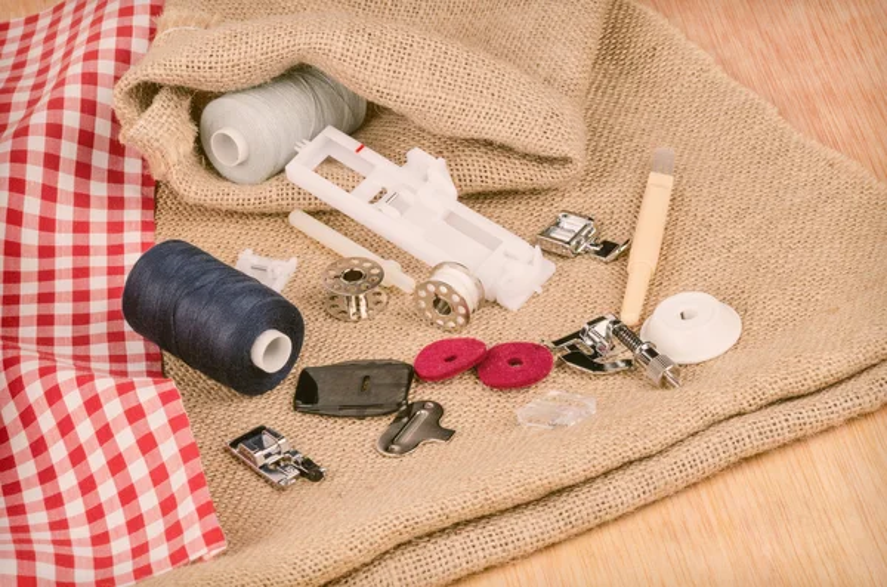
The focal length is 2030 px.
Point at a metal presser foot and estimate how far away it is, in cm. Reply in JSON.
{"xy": [606, 346], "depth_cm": 65.0}
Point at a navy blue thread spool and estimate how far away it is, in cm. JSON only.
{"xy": [213, 317], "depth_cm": 65.0}
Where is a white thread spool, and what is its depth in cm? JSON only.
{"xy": [274, 123], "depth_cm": 71.3}
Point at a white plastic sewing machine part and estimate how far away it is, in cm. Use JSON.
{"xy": [423, 216], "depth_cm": 70.5}
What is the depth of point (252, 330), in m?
0.645
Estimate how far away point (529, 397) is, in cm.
64.3
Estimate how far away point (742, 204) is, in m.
0.697
